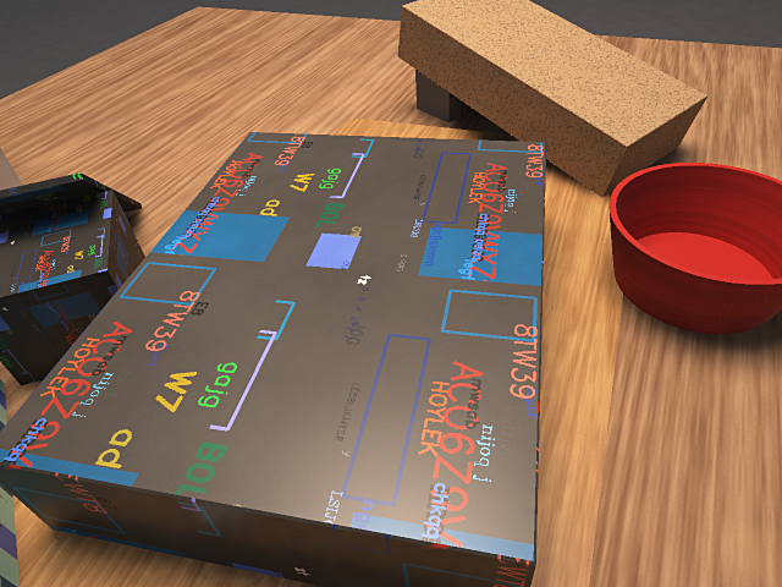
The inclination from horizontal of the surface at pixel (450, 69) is 90 degrees.
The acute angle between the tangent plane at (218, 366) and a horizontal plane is 0 degrees.
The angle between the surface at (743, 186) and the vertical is 13 degrees.
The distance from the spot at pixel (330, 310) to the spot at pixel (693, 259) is 0.211 metres.
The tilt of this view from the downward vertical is 47 degrees.
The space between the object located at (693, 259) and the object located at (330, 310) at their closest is 0.033 metres.
